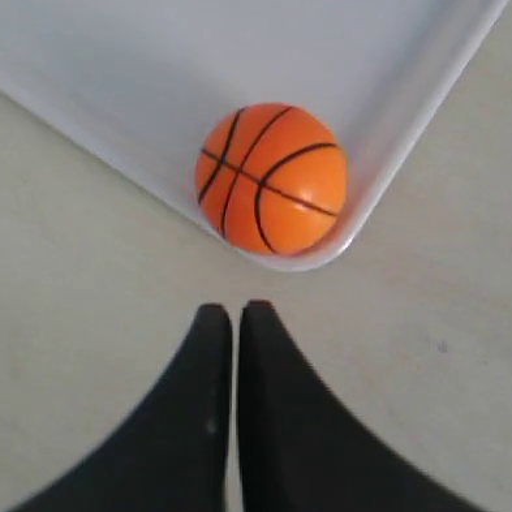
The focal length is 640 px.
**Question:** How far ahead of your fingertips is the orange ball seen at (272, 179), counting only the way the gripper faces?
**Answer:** 0.11 m along the approach axis.

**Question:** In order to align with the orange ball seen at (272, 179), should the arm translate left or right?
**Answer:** The orange ball seen at (272, 179)? right.

